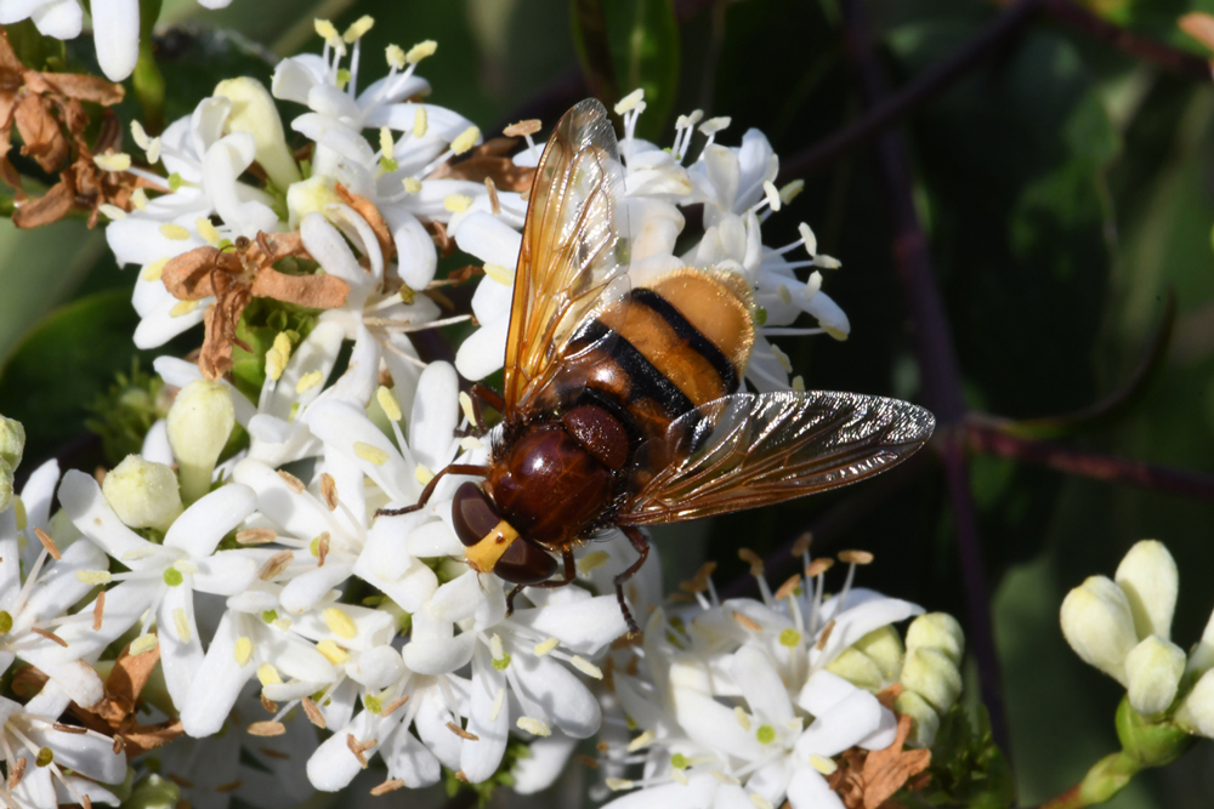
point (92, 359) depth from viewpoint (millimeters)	122
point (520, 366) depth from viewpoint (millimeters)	100
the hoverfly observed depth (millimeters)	99
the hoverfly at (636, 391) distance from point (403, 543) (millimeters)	14
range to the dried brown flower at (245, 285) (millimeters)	99
